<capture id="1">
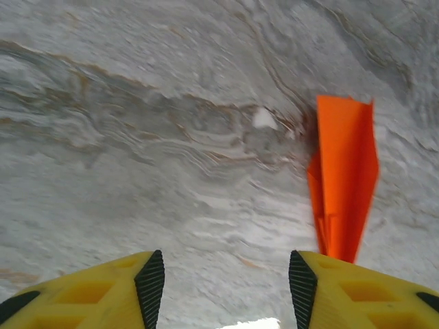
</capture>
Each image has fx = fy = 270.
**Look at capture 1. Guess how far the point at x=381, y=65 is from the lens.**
The depth is 0.287 meters.

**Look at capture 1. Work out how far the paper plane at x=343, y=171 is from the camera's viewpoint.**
Depth: 0.224 meters.

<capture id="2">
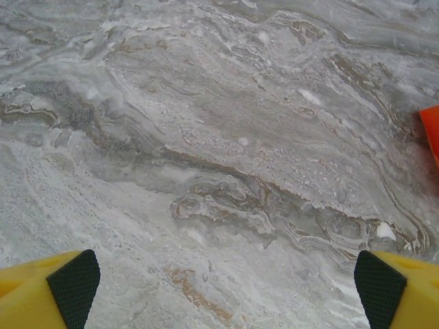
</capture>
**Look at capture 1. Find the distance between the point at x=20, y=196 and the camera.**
0.152 meters.

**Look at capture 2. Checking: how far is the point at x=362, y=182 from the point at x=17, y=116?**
~0.379 meters

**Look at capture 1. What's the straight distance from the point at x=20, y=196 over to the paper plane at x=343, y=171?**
Straight line: 0.228 meters.

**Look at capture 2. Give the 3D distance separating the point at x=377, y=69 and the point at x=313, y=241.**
About 0.274 meters.

